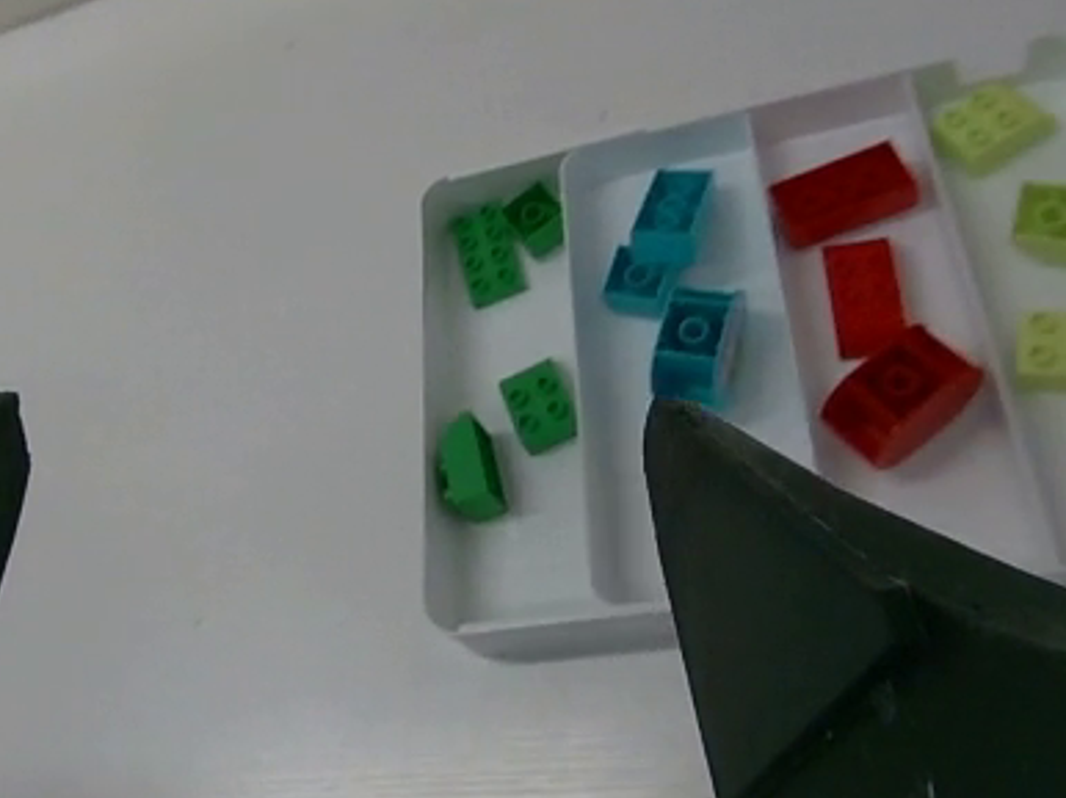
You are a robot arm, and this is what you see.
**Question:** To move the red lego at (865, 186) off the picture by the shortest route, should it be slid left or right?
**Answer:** right

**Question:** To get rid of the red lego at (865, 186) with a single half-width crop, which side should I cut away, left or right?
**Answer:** right

